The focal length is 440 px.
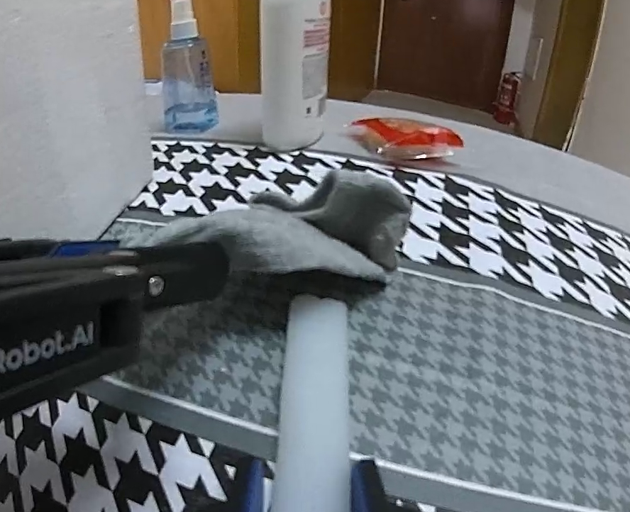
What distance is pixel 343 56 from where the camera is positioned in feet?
8.26

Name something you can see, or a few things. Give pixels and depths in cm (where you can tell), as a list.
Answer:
- houndstooth mat (554, 374): 15.9 cm
- pale white foam stick (314, 416): 12.8 cm
- clear blue spray bottle (189, 72)

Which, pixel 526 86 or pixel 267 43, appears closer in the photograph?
pixel 267 43

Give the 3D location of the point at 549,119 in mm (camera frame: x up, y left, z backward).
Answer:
(917, -1407, -2316)

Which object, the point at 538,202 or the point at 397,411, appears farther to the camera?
the point at 538,202

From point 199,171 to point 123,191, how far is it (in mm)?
65

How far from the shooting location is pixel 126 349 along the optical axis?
8.0 cm

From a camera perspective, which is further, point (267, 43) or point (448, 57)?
point (448, 57)

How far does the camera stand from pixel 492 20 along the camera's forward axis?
299.8 centimetres

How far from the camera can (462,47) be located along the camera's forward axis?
3219mm

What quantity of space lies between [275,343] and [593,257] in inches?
8.25

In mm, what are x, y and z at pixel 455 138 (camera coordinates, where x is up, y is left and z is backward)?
(94, -106, -316)

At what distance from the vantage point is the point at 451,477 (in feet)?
0.40

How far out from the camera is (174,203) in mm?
259

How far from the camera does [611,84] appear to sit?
1.28m

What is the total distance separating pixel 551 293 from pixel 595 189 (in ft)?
0.68

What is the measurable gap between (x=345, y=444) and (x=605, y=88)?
5.972 feet

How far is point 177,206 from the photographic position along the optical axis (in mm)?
257
